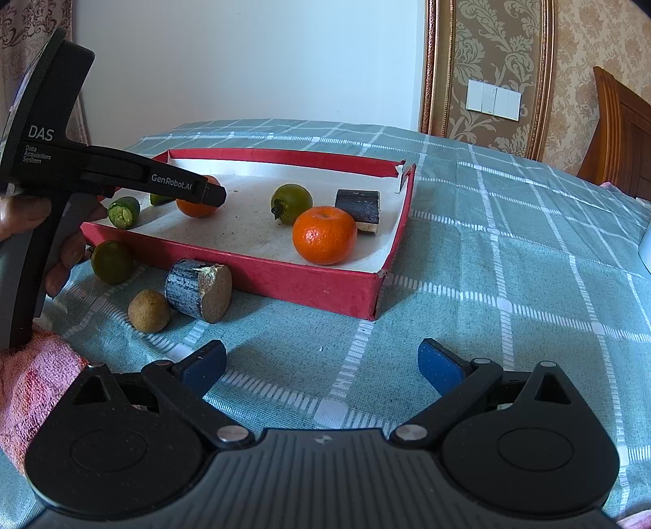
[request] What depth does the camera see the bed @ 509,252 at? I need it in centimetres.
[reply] It's 22.9 cm away.
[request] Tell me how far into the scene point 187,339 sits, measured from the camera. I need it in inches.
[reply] I'd estimate 6.3 in.
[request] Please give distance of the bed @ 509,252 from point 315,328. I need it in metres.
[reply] Looks like 0.183 m.
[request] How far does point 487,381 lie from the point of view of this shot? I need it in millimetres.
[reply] It's 75 mm away.
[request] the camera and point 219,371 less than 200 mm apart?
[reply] Yes
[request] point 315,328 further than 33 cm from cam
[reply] No
